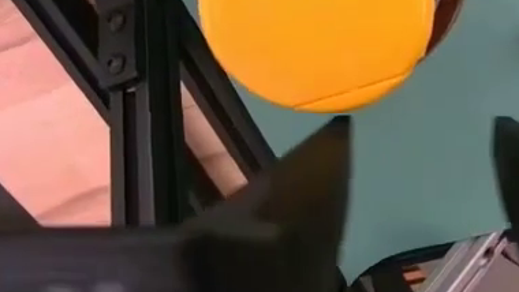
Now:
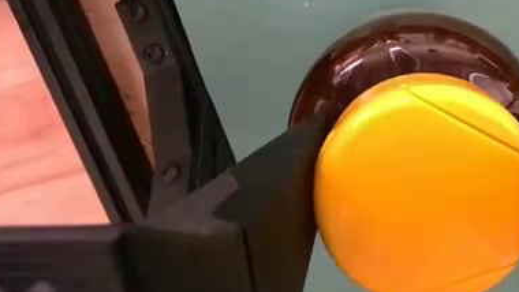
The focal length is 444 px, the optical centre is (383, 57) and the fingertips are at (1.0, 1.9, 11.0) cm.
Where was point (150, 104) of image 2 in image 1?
out of view
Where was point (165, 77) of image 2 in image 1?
out of view
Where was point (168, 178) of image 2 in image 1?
[114, 25]
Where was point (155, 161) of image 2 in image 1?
[99, 12]
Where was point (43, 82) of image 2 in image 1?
out of view
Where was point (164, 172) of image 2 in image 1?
[109, 19]
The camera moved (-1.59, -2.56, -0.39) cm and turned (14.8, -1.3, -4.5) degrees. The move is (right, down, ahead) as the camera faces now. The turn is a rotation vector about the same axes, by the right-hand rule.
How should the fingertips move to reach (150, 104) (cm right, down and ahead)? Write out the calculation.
In image 1: out of view, so can't triangulate
Depth ≈ 19.9 cm
Right of the camera = (x − centre x) × depth / focal length = (150 − 383) × 19.9 / 444 = -10.4 cm
Down from the camera = (y − centre y) × depth / focal length = (104 − 57) × 19.9 / 444 = 2.1 cm
From the fingertips = (right, down, depth) − fingertips = (-10.4, 2.1, 19.9) − (1.0, 1.9, 11.0) = (-11.4, 0.2, 8.9) cm
If I closed now, would that point be between the fingertips? no
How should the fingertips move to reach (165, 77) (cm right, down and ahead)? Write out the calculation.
In image 1: out of view, so can't triangulate
Depth ≈ 20.3 cm
Right of the camera = (x − centre x) × depth / focal length = (165 − 383) × 20.3 / 444 = -10.0 cm
Down from the camera = (y − centre y) × depth / focal length = (77 − 57) × 20.3 / 444 = 0.9 cm
From the fingertips = (right, down, depth) − fingertips = (-10.0, 0.9, 20.3) − (1.0, 1.9, 11.0) = (-11.0, -1.0, 9.3) cm
If I closed now, would that point be between the fingertips? no
